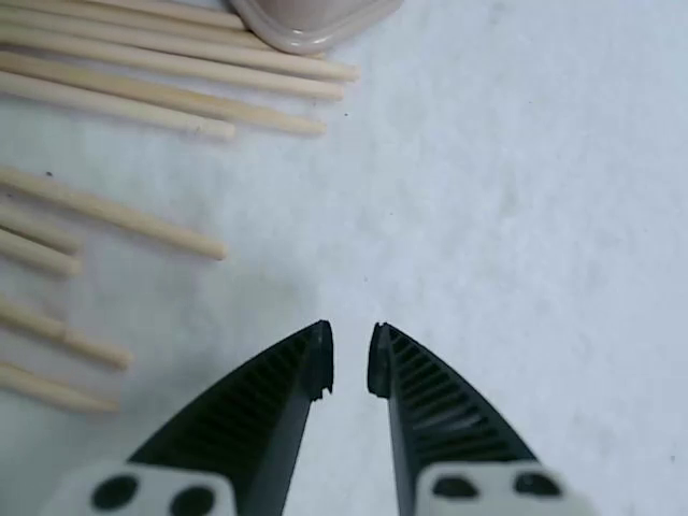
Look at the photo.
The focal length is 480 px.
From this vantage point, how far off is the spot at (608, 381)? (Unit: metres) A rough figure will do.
I'd estimate 0.25 m.
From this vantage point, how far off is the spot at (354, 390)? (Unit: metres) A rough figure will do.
I'd estimate 0.21 m.
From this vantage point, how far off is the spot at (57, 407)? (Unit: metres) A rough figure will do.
I'd estimate 0.18 m.
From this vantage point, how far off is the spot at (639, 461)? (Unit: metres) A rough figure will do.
I'd estimate 0.25 m.
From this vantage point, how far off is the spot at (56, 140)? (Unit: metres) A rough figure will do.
I'd estimate 0.19 m.
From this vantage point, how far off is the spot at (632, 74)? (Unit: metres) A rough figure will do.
I'd estimate 0.29 m.
